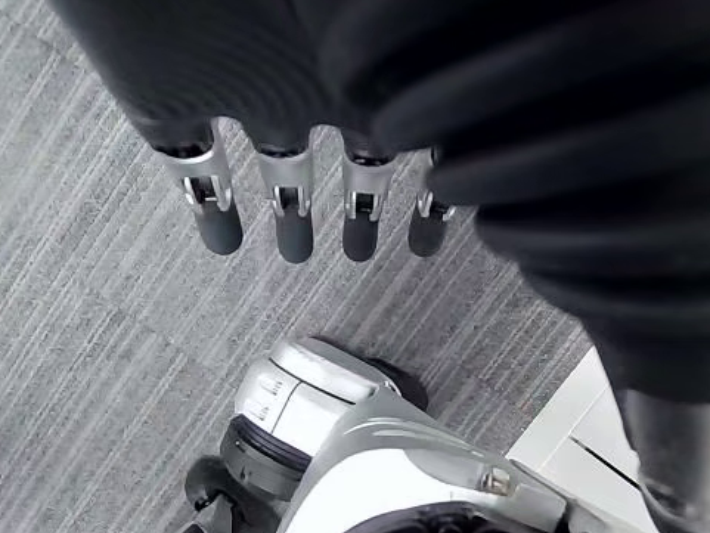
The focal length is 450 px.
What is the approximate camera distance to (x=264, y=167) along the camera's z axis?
15.1cm

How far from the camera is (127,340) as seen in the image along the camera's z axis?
2.040ft

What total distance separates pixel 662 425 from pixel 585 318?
0.026m

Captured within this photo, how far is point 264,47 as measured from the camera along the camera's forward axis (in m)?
0.073

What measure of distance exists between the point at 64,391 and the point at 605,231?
2.396 feet

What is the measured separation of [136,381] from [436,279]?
0.423m

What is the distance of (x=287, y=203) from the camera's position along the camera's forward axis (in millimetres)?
177

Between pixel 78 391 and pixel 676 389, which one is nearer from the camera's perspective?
pixel 676 389

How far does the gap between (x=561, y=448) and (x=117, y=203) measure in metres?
0.629

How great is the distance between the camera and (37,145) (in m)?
0.618

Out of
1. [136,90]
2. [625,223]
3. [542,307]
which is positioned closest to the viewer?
[625,223]

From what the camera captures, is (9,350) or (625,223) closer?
(625,223)

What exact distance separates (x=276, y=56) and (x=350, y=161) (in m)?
0.094

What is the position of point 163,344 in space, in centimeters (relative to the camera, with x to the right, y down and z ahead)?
(-25.1, 10.5, 61.9)

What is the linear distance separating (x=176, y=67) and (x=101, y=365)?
0.646 meters

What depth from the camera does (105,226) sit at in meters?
0.617

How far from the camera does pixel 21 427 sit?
642 millimetres

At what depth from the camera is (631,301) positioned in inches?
2.49

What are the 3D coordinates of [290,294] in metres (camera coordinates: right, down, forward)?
(-0.085, 0.038, 0.609)

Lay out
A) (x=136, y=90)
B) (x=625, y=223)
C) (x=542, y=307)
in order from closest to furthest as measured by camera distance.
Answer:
1. (x=625, y=223)
2. (x=136, y=90)
3. (x=542, y=307)

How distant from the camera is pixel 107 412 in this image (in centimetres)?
63.0

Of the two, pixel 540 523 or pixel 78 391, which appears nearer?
pixel 540 523

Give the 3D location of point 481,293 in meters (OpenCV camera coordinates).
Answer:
(0.175, 0.036, 0.598)
